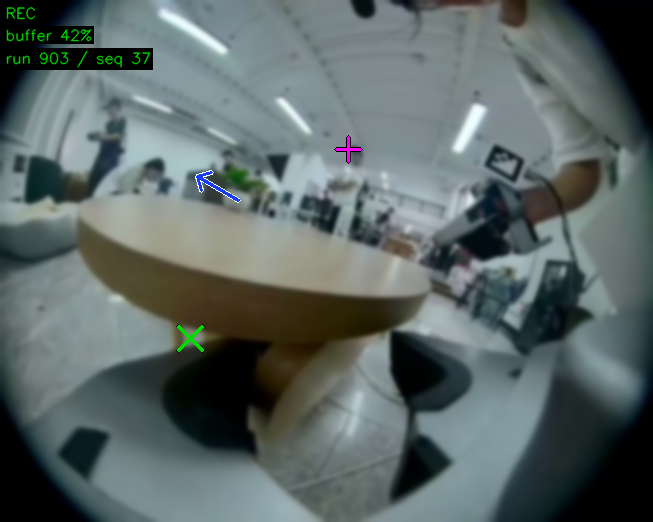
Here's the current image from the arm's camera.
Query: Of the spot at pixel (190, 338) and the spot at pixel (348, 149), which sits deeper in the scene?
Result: The spot at pixel (348, 149).
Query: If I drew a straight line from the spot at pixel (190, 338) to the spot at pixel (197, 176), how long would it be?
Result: 180 centimeters.
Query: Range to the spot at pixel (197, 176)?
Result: 131 centimeters.
